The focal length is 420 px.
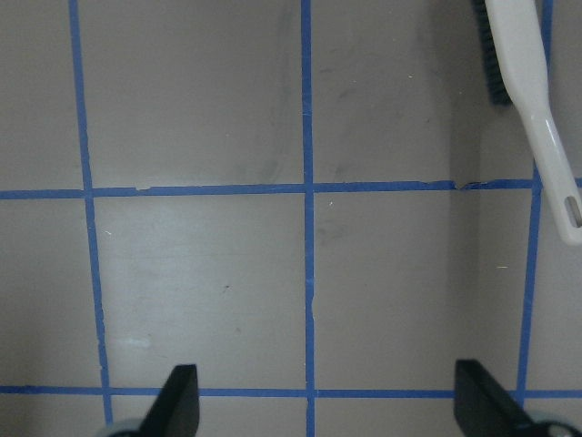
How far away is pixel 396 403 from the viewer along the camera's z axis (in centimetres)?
49.7

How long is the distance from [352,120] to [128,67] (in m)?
0.243

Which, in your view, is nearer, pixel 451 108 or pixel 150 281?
pixel 451 108

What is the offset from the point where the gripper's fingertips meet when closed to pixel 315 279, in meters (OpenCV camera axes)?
(0.010, 0.012, 0.316)

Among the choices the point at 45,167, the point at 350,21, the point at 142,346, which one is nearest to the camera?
the point at 350,21

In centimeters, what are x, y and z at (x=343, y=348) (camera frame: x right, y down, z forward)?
(5.4, 15.4, 48.7)

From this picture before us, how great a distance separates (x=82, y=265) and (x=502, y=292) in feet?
1.566

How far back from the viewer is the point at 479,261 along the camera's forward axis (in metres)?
0.466

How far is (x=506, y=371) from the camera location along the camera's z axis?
48.7cm

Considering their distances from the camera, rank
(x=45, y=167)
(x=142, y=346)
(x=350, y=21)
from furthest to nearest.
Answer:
1. (x=142, y=346)
2. (x=45, y=167)
3. (x=350, y=21)

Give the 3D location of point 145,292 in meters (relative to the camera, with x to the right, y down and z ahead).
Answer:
(-0.173, 0.089, 0.484)

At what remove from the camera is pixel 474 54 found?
431mm

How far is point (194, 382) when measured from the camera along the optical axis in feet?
0.454

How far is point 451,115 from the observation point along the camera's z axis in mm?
442

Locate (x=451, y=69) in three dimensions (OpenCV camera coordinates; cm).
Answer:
(16.0, -15.1, 43.4)

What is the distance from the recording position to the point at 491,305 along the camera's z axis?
0.474m

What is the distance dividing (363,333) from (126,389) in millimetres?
291

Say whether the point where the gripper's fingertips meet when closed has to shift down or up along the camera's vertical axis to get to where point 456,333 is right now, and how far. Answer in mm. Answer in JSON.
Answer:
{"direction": "down", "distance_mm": 75}

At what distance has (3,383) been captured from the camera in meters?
0.507

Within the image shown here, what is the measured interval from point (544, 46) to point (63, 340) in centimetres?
62.4

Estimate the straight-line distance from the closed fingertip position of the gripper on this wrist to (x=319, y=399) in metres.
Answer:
0.374

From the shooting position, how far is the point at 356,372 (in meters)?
0.492

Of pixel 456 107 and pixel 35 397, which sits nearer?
pixel 456 107

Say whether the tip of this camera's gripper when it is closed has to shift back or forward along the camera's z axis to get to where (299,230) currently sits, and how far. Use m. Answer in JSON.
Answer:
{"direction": "forward", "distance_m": 0.307}

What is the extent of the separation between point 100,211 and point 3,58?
19.0 cm

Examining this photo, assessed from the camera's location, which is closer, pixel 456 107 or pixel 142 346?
pixel 456 107

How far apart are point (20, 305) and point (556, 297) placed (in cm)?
61.6
